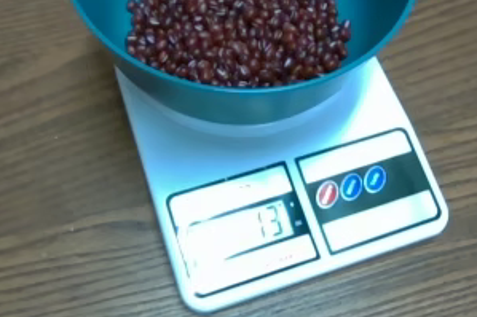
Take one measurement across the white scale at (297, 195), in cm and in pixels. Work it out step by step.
Physical size ≈ 15.1 cm
Edge pixels: (152, 194), (407, 118)
Size in the image = sqrt((407 - 152)^2 + (194 - 118)^2) = 266 px
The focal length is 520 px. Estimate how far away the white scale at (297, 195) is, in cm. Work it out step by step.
Distance = focal length * physical size / size in the image = 520 * 15.1 / 266 = 29.5 cm
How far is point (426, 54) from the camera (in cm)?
34.6
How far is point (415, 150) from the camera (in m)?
0.29
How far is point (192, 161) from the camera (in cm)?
28.1
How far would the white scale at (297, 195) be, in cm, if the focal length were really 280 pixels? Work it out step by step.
Distance = focal length * physical size / size in the image = 280 * 15.1 / 266 = 15.9 cm
